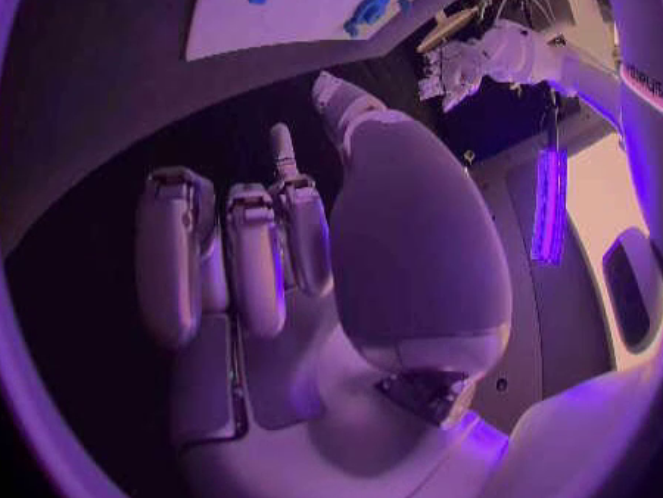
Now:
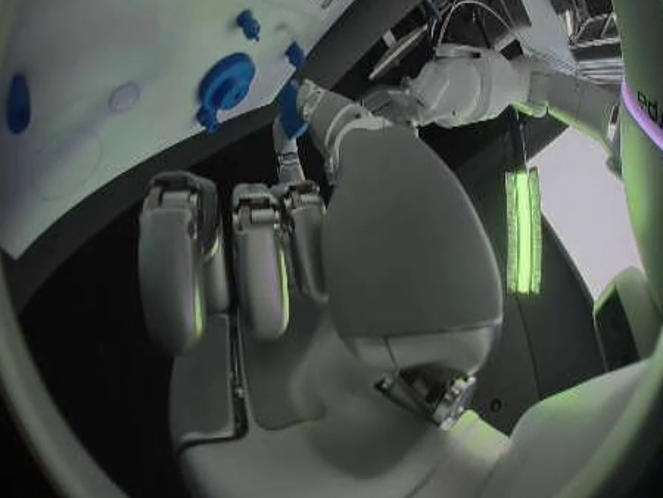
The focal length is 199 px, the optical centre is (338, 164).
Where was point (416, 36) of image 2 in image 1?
[464, 16]
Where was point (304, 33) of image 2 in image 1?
out of view
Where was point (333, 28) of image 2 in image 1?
out of view
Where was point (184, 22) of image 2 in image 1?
out of view
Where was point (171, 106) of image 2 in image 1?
[342, 8]
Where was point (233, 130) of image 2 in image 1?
[335, 56]
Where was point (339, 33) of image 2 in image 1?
out of view
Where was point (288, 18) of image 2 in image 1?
out of view
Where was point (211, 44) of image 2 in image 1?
out of view
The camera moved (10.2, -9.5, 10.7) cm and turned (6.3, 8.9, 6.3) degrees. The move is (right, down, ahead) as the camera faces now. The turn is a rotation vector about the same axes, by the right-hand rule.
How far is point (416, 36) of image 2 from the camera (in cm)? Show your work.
Same point in image 1: (464, 16)
Lens distortion: too large to triangulate
Estimated depth ≈ 134.2 cm
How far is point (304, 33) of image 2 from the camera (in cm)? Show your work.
Same point in image 1: out of view, so can't triangulate
Estimated depth ≈ 23.1 cm
